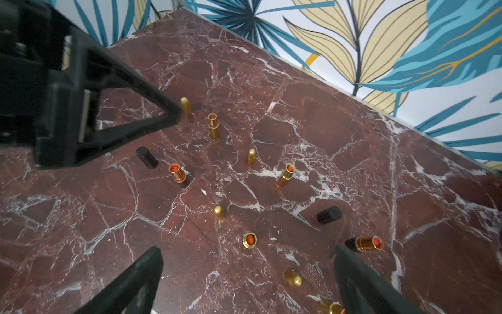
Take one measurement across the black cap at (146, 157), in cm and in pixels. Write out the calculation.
Real size ≈ 4.7 cm
Opposite edges: (138, 148), (155, 167)
Apparent size = √((155 - 138)² + (167 - 148)²) = 25 px
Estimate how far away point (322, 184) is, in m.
0.349
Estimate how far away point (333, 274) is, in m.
0.281
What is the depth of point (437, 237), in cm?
31.8
